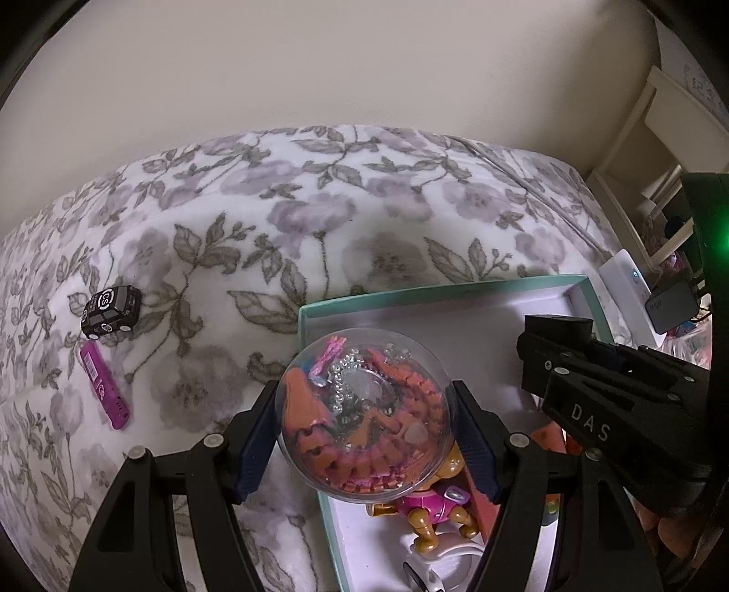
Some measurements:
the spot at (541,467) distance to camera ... 57mm
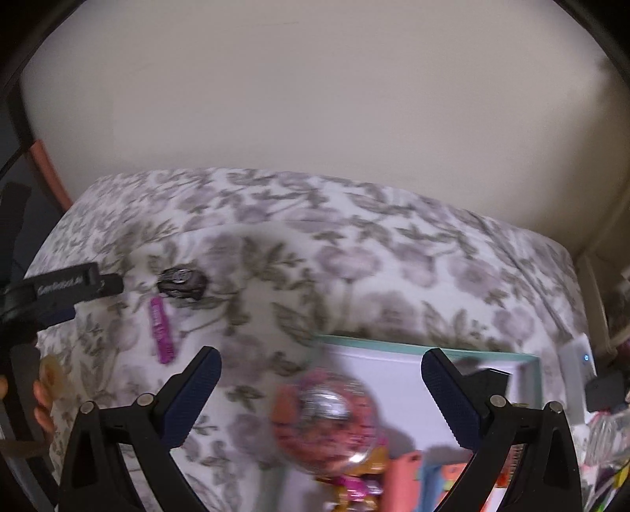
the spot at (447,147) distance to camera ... 274mm
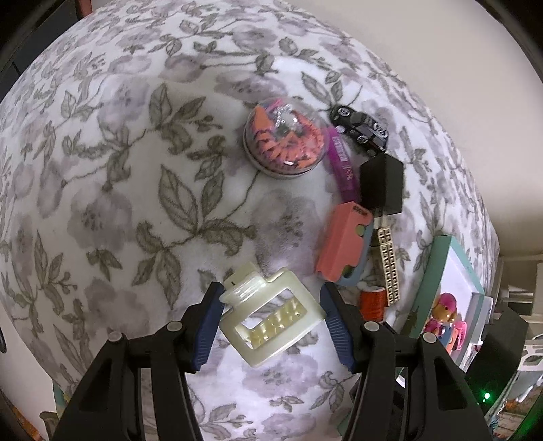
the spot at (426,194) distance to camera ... 225mm
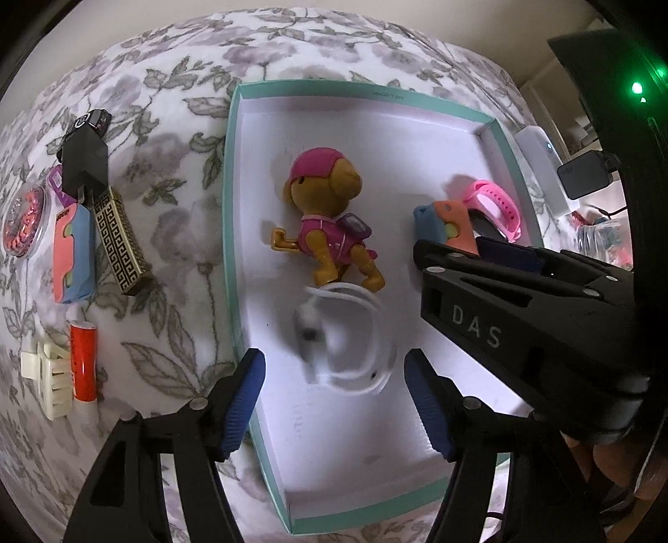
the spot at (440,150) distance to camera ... 182mm
